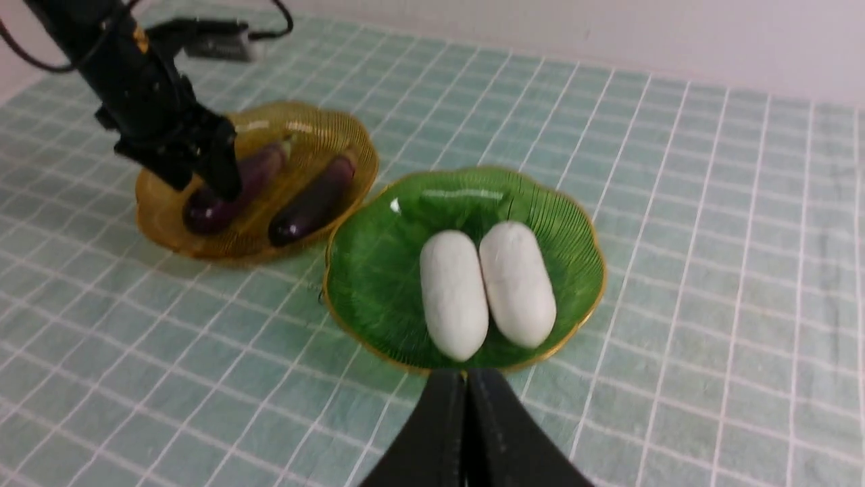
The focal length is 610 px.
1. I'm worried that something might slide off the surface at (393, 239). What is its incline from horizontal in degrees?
37
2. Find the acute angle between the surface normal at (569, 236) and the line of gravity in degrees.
53
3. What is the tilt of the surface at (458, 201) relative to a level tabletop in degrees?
37
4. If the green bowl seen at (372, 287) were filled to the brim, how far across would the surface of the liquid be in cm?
23.2
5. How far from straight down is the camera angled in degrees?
45
